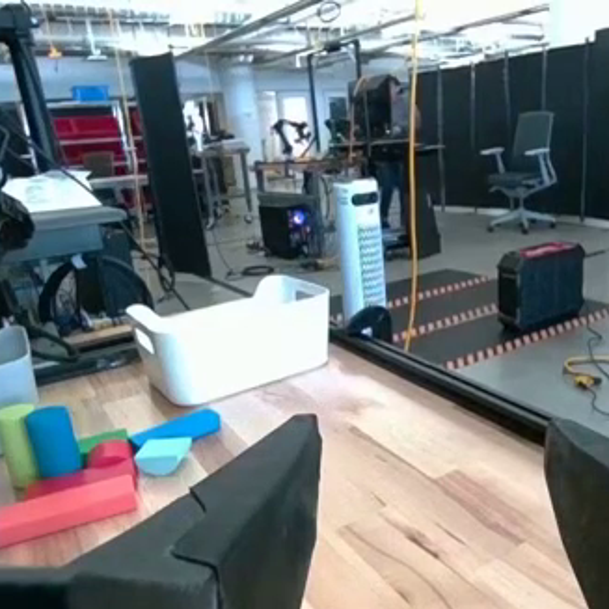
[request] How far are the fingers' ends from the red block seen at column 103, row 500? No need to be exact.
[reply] About 0.39 metres.
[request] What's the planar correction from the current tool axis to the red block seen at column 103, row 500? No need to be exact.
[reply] 0.21 metres left and 0.20 metres down.
